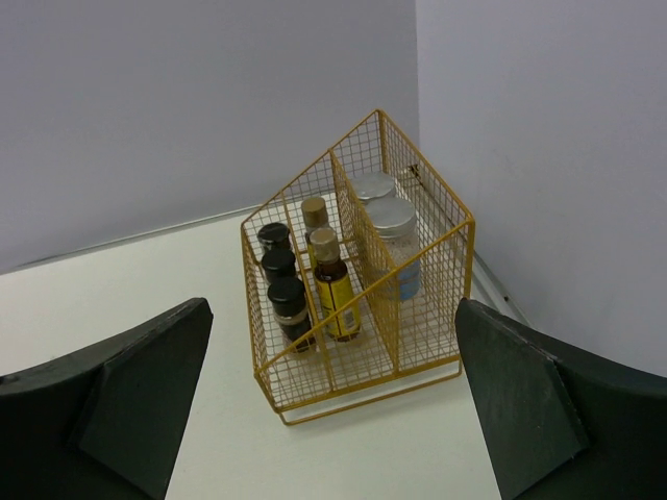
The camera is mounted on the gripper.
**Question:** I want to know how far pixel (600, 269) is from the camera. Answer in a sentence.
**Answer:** Pixel (600, 269) lies at roughly 41.4 cm from the camera.

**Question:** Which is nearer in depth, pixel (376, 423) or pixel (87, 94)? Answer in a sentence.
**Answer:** Looking at pixel (376, 423) and pixel (87, 94), the camera sits closer to pixel (376, 423).

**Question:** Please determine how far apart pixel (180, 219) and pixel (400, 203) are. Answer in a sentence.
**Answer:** In the real scene, pixel (180, 219) and pixel (400, 203) are separated by 55.8 cm, point to point.

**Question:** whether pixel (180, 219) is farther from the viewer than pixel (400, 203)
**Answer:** yes

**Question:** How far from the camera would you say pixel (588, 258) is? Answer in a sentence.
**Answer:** The distance from the camera to pixel (588, 258) comes out to 42.8 cm.

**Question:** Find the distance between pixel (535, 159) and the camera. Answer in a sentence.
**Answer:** In this image, the depth of pixel (535, 159) is roughly 47.5 cm.

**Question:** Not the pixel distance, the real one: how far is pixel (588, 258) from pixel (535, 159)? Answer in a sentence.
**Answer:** The distance of pixel (588, 258) from pixel (535, 159) is about 12.8 cm.

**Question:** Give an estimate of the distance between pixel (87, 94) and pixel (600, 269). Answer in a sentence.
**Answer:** The real-world distance between pixel (87, 94) and pixel (600, 269) is approximately 76.4 cm.

